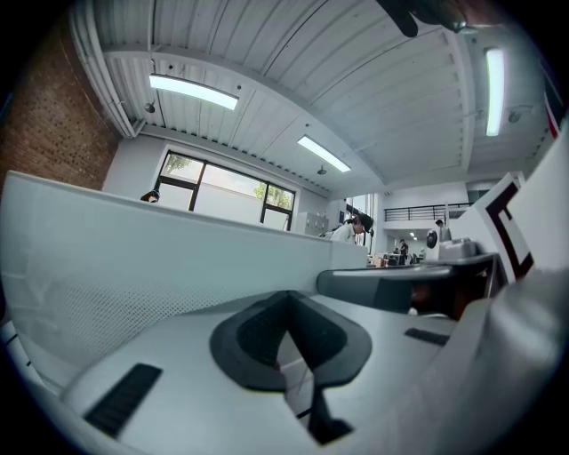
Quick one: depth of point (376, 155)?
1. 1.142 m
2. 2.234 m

2. 2.234 m

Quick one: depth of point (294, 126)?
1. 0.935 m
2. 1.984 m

2. 1.984 m

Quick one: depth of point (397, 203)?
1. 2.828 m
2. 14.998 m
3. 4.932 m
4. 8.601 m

3. 4.932 m

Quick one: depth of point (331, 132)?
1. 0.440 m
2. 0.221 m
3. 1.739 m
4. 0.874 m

3. 1.739 m

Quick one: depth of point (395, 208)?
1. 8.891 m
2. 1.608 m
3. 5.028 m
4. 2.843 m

3. 5.028 m

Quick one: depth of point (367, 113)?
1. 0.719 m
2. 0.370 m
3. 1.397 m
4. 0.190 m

3. 1.397 m

